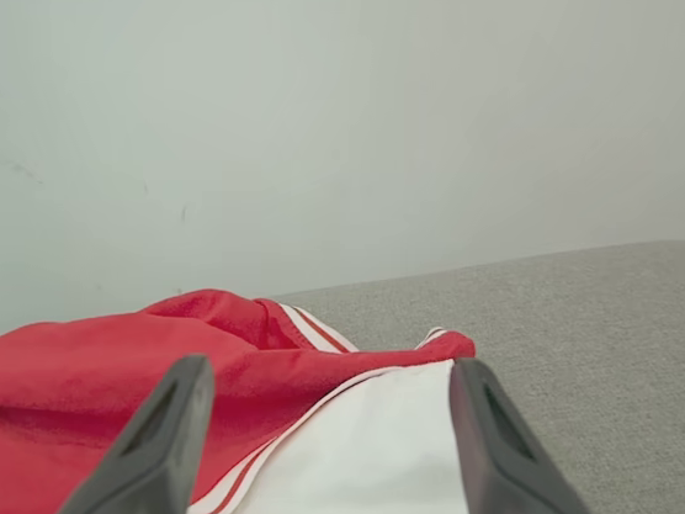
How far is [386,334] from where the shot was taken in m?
0.358

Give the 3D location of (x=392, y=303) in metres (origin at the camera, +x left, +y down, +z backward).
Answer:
(-0.032, 0.031, -0.395)

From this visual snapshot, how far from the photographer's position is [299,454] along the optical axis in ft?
0.785

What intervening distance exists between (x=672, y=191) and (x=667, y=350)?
18.16 inches

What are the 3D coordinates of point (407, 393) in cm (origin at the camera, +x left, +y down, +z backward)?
(-2.6, 5.6, -24.6)

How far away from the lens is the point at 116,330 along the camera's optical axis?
11.87 inches

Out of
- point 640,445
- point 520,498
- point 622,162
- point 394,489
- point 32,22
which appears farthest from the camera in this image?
point 622,162

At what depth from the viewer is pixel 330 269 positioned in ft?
2.338

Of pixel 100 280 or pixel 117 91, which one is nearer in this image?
pixel 117 91

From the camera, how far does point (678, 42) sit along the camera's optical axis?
2.071ft

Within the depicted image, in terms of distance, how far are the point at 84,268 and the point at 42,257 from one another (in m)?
0.045

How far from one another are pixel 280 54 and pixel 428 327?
363 mm

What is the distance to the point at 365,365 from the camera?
26.6 cm

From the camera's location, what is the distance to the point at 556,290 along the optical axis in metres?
0.390

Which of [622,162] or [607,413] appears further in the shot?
[622,162]

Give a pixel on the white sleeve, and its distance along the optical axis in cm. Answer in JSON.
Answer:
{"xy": [352, 512], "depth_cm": 21.8}

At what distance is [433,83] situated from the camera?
62.9 cm

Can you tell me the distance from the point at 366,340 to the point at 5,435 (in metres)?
0.187
